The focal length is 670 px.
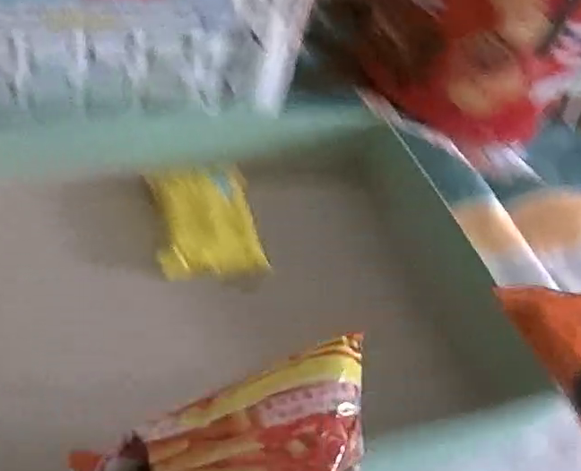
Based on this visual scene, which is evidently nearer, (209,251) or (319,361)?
(319,361)

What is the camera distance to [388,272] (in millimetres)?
435

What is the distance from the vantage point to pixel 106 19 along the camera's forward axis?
425mm

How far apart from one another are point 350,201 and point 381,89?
0.517 feet

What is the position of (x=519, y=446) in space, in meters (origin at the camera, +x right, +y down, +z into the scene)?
(0.137, 0.120, 0.363)

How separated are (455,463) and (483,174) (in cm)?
28.5

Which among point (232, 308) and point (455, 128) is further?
point (455, 128)

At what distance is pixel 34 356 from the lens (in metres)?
0.32

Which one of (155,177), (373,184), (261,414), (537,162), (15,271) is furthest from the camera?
(537,162)

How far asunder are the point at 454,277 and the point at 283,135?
0.486ft

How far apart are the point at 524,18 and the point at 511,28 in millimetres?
14

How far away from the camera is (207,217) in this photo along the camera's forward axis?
40.1cm

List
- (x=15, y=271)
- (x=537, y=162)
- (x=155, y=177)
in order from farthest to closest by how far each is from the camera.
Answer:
1. (x=537, y=162)
2. (x=155, y=177)
3. (x=15, y=271)

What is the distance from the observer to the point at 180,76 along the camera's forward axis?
481 millimetres

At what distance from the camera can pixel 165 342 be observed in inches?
13.84

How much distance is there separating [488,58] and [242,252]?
0.910 ft

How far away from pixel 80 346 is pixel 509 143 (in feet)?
1.43

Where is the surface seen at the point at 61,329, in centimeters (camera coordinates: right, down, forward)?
(-12.3, 4.9, 34.0)

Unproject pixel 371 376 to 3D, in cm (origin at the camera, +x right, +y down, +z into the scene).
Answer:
(4.7, 7.9, 37.1)

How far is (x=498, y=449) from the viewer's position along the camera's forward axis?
348 millimetres

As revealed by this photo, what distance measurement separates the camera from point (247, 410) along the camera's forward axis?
130mm

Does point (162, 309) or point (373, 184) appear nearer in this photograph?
point (162, 309)

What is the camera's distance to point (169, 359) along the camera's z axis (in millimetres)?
345
